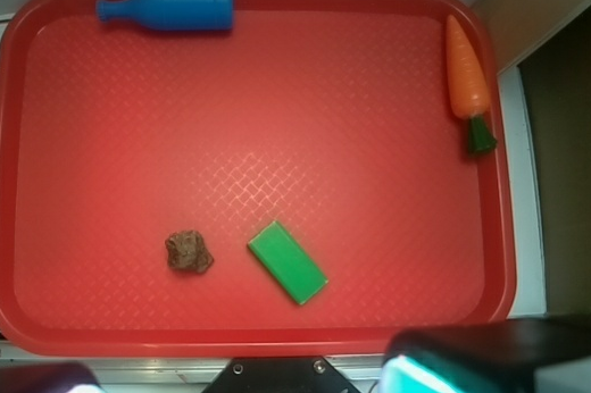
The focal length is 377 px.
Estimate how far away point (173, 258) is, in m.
0.301
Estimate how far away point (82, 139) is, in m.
0.316
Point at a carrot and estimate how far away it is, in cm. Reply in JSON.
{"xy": [466, 70], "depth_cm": 30.9}
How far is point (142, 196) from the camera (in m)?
0.315
